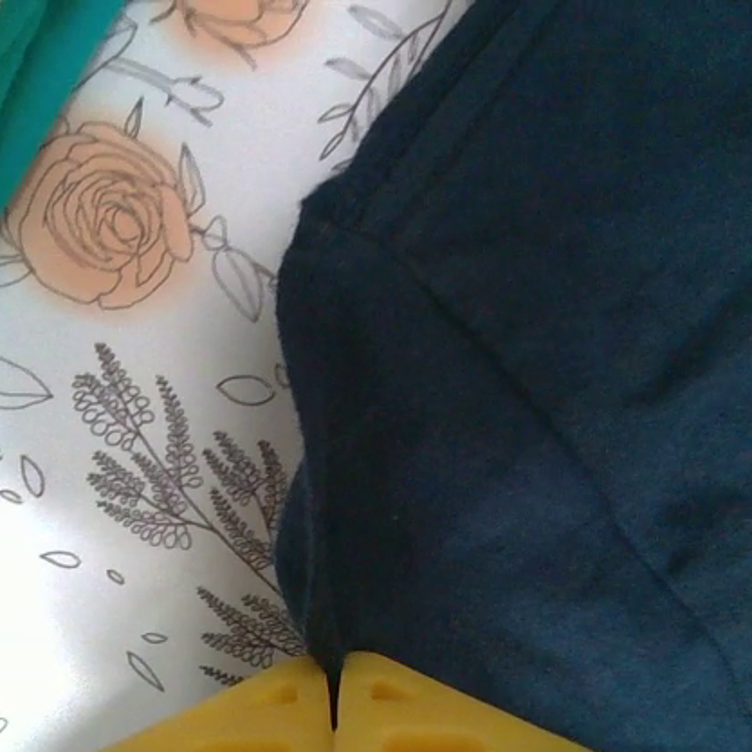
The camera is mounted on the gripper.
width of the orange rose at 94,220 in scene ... 1.0 in
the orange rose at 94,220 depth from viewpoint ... 4.2 in
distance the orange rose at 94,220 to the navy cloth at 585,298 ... 3.1 in
